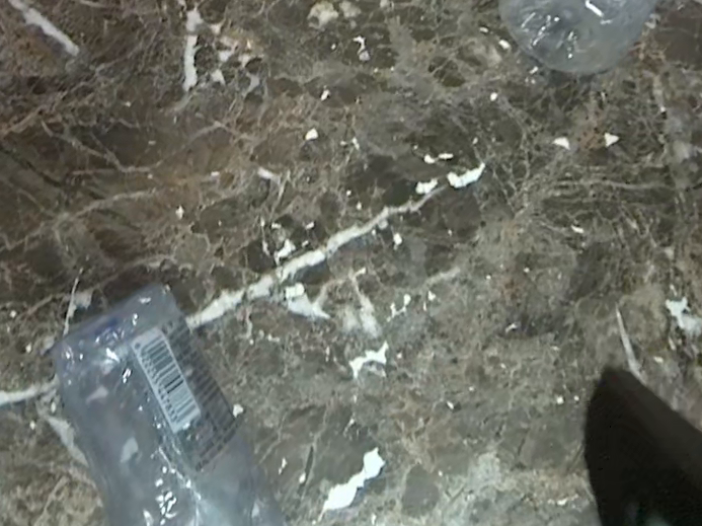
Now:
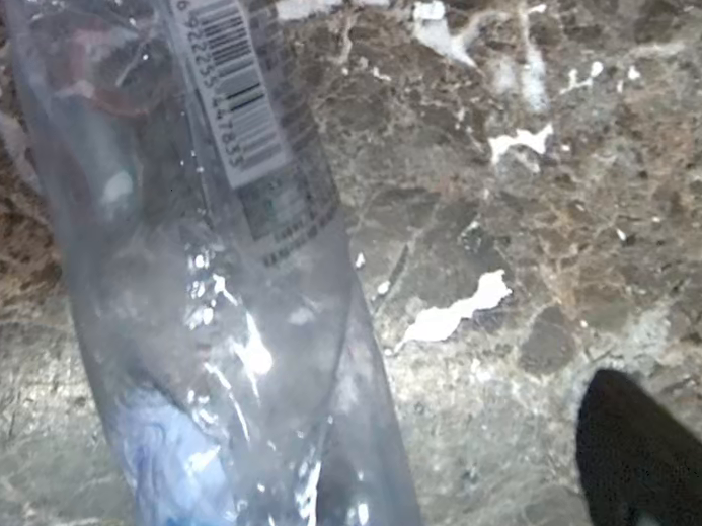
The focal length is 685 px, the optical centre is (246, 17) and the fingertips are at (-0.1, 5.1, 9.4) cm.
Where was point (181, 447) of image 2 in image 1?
out of view
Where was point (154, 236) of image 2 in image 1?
[145, 471]
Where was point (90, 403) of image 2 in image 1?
out of view
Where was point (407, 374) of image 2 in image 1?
out of view
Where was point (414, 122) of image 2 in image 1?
[300, 363]
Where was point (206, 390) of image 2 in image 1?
out of view
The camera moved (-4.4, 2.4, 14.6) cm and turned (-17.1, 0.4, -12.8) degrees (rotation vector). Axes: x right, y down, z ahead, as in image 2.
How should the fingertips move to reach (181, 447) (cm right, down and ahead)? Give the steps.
Same point in image 1: out of view, so can't triangulate
Estimated depth ~ 10.8 cm
Right of the camera ~ -1.0 cm
Down from the camera ~ 6.4 cm
From the fingertips = (right, down, depth) - fingertips = (-1.0, 6.4, 10.8) - (-0.1, 5.1, 9.4) = (-0.9, 1.3, 1.4) cm
Between the fingers? maybe
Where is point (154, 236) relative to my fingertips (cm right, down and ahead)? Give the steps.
Same point in image 1: (145, 471)
Lens distortion: small, but non-square pixels can throw off triangulation
Estimated depth ~ 11.0 cm
Right of the camera ~ -1.5 cm
Down from the camera ~ 3.3 cm
From the fingertips = (right, down, depth) - fingertips = (-1.5, 3.3, 11.0) - (-0.1, 5.1, 9.4) = (-1.4, -1.8, 1.6) cm
Between the fingers? no
